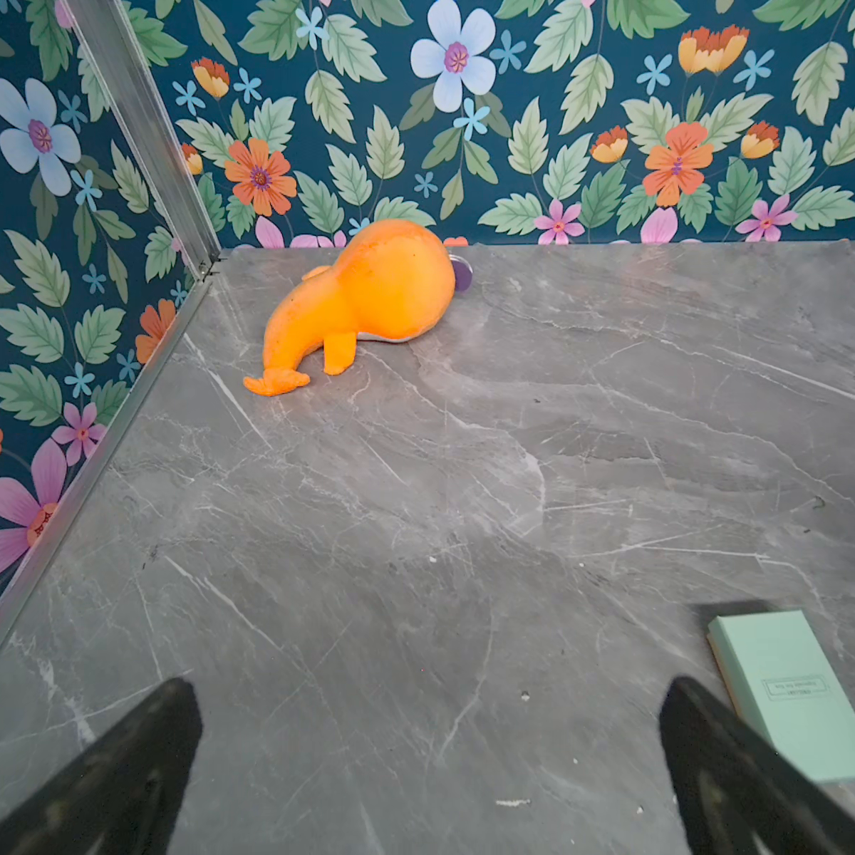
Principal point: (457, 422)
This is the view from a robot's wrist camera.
[request] Using camera axes x right, y down, z forward, what displacement in inches would take the gripper's fingertips to the orange plush toy?
[reply] (-2.0, -6.5, 13.6)
